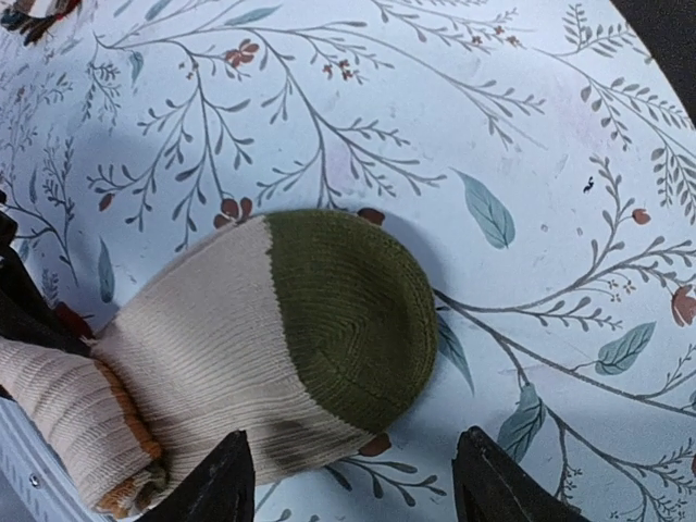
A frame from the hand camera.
> What's the camera depth reading for pixel 578,96?
99 mm
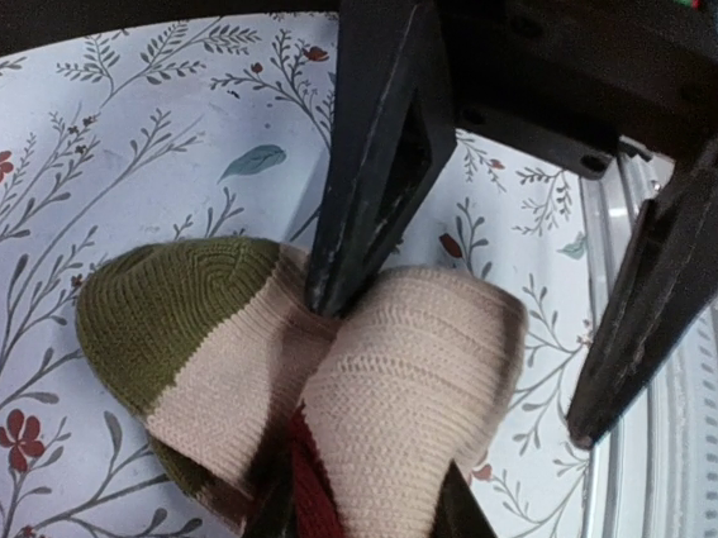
> What's the camera depth reading for pixel 131,409?
78 mm
